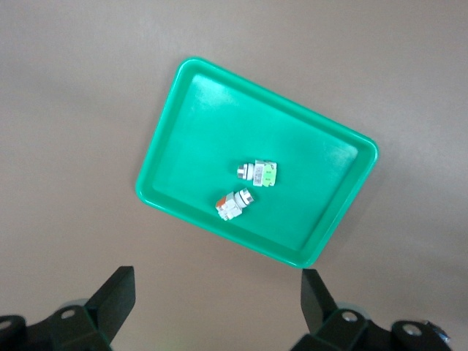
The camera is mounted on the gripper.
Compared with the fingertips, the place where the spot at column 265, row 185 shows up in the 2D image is higher.
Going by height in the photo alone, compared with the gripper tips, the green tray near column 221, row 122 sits higher.
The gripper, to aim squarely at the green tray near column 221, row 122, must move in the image up.
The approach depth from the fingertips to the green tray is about 30.9 cm.
